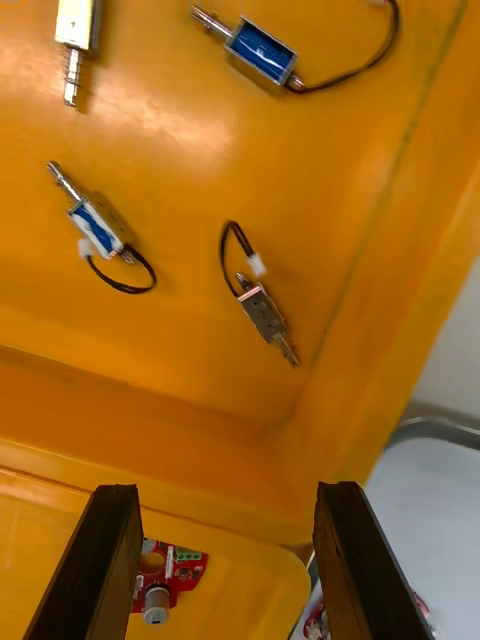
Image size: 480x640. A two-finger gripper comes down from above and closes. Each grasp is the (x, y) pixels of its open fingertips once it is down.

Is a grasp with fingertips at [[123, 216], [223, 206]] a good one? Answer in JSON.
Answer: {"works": false, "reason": "misses"}

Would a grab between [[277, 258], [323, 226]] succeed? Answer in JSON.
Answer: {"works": false, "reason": "finger_hits_object"}

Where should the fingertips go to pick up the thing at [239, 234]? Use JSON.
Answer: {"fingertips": [[223, 258], [268, 226]]}

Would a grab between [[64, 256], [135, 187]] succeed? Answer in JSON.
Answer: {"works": true}

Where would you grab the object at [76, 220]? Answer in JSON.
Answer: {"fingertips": [[62, 233], [113, 184]]}

